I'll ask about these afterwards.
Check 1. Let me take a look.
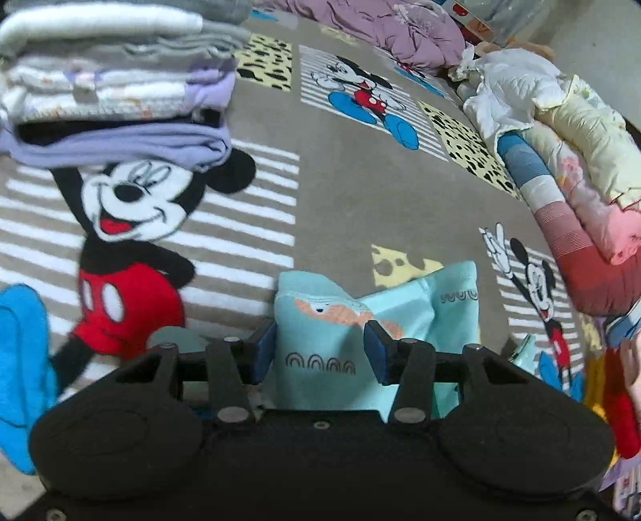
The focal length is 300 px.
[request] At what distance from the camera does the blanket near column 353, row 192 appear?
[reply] The blanket near column 353, row 192 sits about 33.3cm away.
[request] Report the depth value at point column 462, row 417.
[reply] That's 5.4cm.
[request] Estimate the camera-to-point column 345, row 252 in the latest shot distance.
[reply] Roughly 27.9cm from the viewpoint.
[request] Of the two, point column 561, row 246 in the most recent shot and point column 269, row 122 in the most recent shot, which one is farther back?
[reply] The more distant is point column 561, row 246 in the most recent shot.
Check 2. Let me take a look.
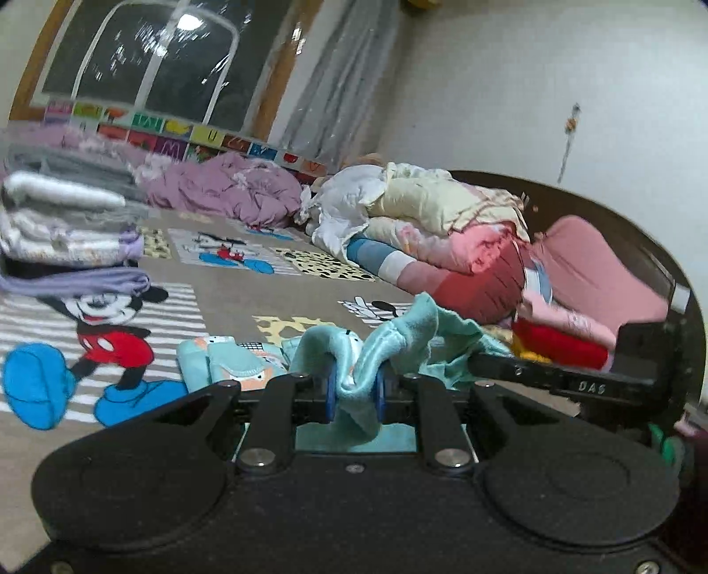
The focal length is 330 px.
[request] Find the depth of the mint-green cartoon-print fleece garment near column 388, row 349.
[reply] The mint-green cartoon-print fleece garment near column 388, row 349 sits about 12.6cm away.
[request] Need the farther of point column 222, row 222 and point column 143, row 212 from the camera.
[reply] Point column 222, row 222 is further away.
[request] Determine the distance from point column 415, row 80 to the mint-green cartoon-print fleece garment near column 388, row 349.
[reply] It's about 227.8cm.
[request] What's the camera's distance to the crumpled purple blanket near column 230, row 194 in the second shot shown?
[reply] Approximately 140.1cm.
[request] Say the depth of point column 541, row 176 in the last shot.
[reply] Estimated at 129.2cm.
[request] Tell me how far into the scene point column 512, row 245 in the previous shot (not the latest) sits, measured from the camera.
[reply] Somewhere near 46.6cm.
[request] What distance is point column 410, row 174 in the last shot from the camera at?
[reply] Looks like 120.9cm.
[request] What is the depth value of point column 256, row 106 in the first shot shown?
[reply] 35.6cm or so.
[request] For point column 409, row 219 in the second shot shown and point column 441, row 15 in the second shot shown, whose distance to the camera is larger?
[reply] Point column 441, row 15 in the second shot shown is farther.
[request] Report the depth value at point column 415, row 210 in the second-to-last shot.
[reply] 37.2cm or so.
